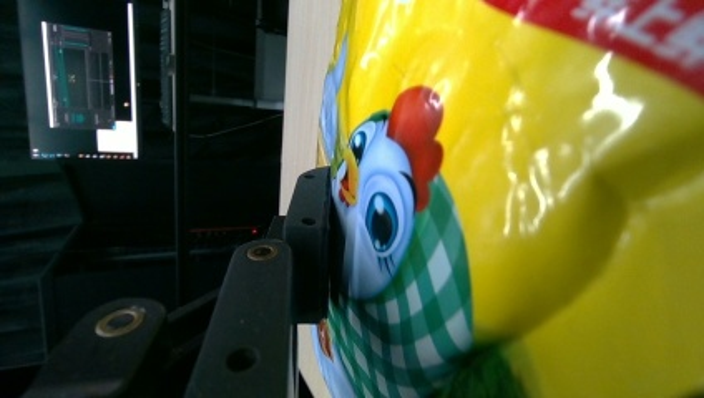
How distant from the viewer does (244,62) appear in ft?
6.225

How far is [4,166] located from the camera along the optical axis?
5.435 feet

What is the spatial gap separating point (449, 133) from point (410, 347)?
40mm

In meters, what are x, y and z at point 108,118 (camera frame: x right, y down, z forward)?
(-1.014, -0.336, 1.491)

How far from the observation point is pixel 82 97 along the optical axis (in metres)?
1.448

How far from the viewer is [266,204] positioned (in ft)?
6.257

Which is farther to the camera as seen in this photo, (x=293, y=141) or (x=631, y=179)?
(x=293, y=141)

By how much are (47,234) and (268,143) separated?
1.163 meters

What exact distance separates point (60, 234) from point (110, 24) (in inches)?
41.54

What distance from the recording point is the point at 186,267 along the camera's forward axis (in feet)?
4.336

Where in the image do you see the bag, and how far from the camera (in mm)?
(513, 166), 50 mm

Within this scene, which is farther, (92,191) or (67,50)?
(92,191)

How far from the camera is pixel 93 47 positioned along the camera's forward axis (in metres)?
1.439

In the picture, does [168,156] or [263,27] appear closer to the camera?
[263,27]

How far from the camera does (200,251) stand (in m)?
1.784

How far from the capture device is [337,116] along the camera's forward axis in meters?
0.092

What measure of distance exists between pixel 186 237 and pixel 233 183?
54.8cm

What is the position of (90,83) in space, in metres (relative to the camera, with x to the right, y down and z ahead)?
(-1.063, -0.470, 1.453)
